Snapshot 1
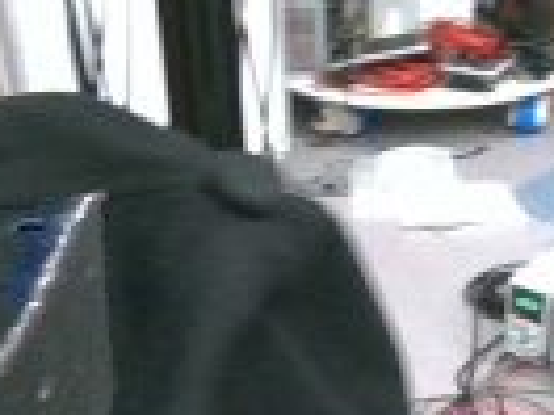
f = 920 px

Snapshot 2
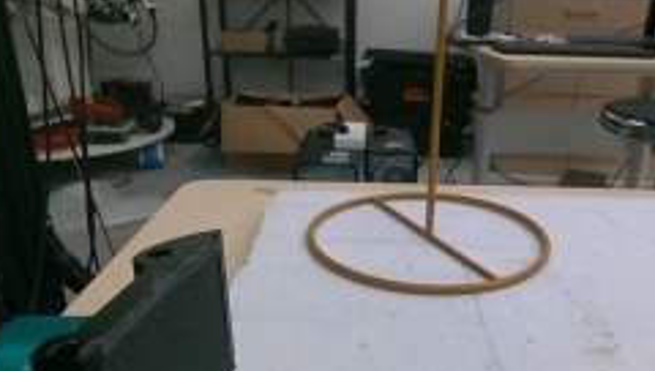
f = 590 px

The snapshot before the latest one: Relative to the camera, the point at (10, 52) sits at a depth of 1.8 m.
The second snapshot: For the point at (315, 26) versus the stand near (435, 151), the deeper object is the point at (315, 26).
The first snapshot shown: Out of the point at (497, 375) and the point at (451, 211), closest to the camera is the point at (497, 375).
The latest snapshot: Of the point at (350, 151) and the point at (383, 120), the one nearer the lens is the point at (350, 151).
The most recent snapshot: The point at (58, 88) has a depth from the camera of 2.8 m.
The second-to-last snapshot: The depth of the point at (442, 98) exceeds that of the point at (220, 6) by 1.5 m.
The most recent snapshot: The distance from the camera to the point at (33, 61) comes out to 2.7 m.
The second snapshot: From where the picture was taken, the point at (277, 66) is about 3.4 m away.
